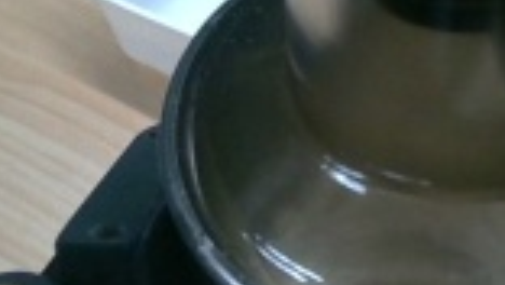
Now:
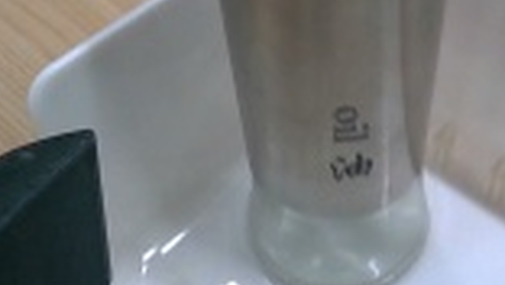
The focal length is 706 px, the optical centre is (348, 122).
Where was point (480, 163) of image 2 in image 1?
out of view
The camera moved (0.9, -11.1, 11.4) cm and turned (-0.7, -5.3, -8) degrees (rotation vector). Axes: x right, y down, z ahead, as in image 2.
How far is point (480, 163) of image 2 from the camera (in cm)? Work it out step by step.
Match in image 1: out of view, so can't triangulate
Estimated depth ≈ 26.1 cm
